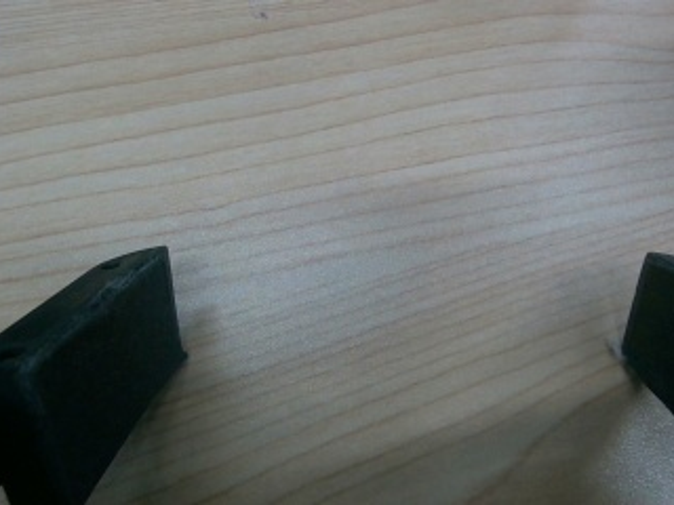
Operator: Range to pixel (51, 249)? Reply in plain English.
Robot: The distance from the camera to pixel (51, 249) is 10.7 centimeters.
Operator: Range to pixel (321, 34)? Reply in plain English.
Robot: The distance from the camera to pixel (321, 34) is 13.5 centimeters.
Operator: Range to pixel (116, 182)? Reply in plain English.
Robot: The distance from the camera to pixel (116, 182) is 11.5 centimeters.
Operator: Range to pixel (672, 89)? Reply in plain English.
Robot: The distance from the camera to pixel (672, 89) is 12.4 centimeters.
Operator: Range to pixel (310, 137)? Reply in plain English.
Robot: The distance from the camera to pixel (310, 137) is 11.9 centimeters.
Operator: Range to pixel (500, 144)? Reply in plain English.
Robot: The distance from the camera to pixel (500, 144) is 11.7 centimeters.
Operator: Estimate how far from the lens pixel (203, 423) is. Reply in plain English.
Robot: The camera sees pixel (203, 423) at a depth of 9.1 centimeters.
